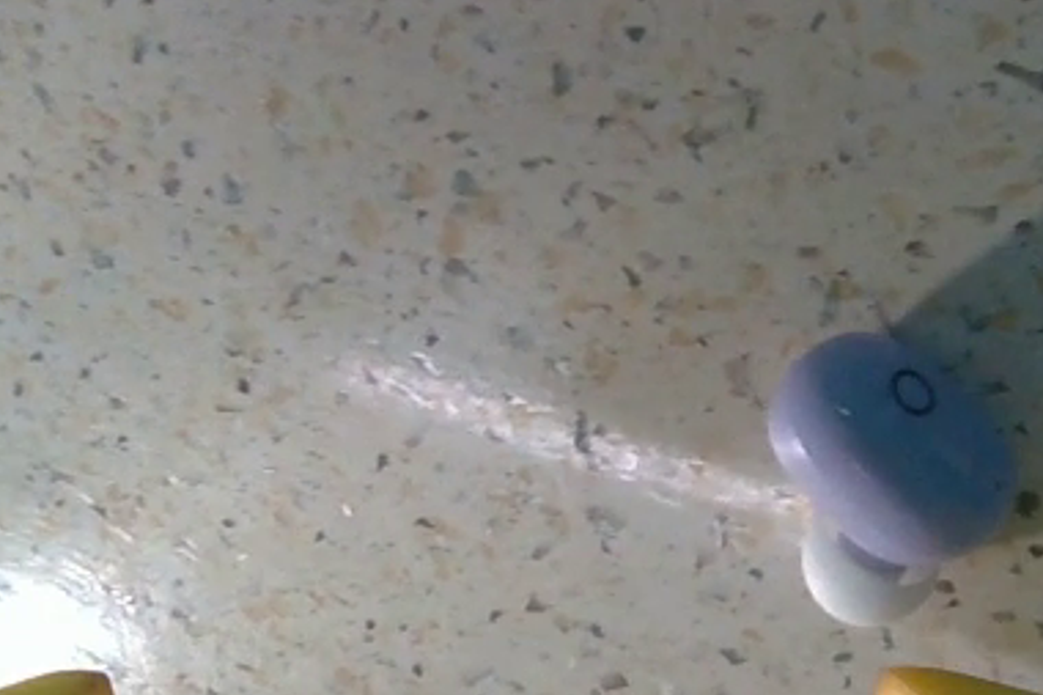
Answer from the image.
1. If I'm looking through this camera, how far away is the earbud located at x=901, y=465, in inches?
3.5
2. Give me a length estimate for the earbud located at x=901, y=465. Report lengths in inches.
1.0
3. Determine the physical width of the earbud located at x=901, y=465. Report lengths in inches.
0.7
